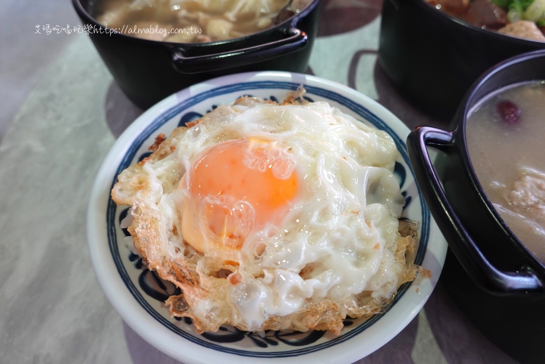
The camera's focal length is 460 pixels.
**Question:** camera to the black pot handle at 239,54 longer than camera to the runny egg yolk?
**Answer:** yes

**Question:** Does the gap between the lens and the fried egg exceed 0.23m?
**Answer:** no

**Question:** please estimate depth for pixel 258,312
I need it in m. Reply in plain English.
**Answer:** It's roughly 0.154m from the lens.

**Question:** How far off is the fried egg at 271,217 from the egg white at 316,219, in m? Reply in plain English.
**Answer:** Looks like 0.017m.

